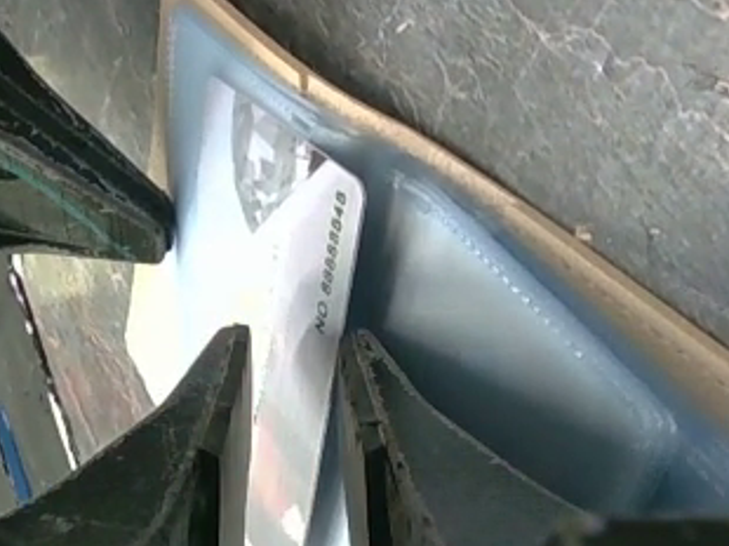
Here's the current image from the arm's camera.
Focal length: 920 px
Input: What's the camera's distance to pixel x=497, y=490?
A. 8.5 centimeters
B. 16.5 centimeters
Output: A
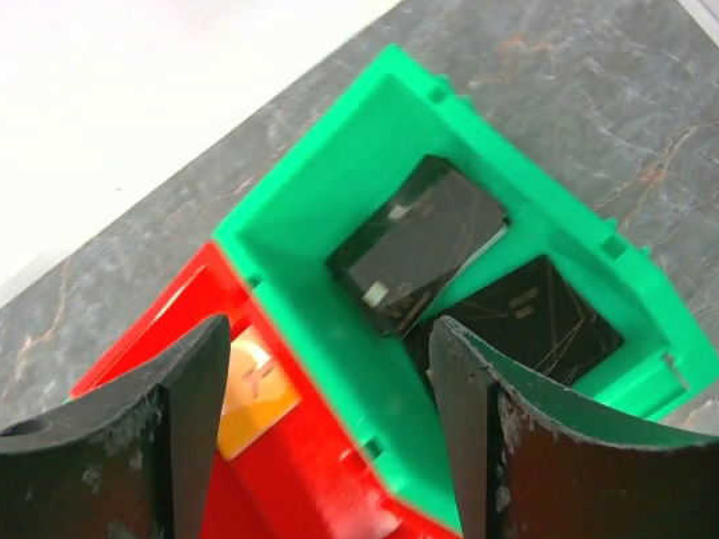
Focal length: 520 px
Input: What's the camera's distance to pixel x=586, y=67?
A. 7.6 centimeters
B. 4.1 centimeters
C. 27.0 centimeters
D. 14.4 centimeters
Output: C
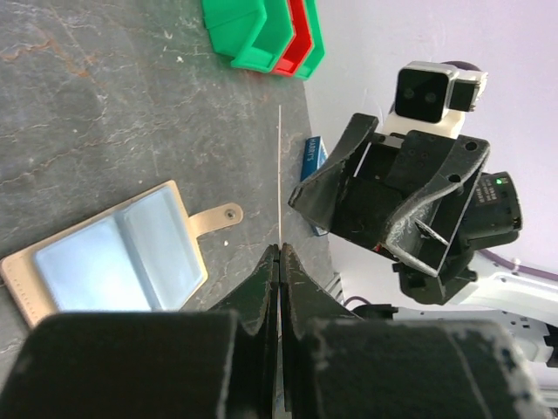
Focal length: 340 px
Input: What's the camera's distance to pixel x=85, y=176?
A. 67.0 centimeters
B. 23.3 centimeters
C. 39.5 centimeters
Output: B
